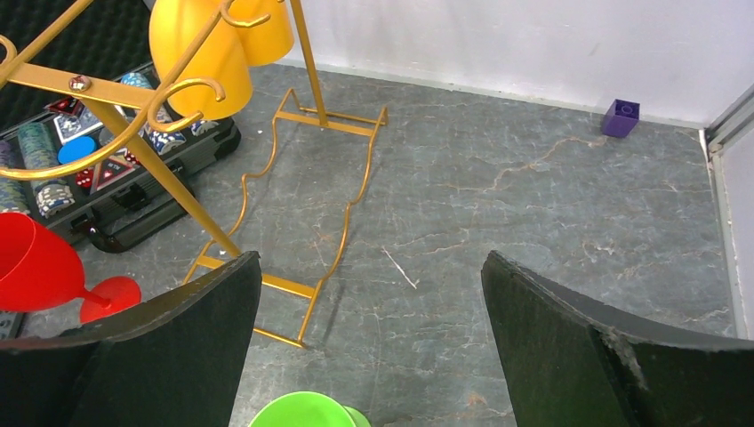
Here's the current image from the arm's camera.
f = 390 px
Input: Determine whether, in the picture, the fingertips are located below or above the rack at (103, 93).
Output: Below.
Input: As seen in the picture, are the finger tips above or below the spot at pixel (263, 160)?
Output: Below.
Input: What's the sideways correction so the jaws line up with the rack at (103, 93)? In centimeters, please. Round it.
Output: 13 cm left.
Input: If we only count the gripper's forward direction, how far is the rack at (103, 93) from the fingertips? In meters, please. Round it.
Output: 0.08 m.
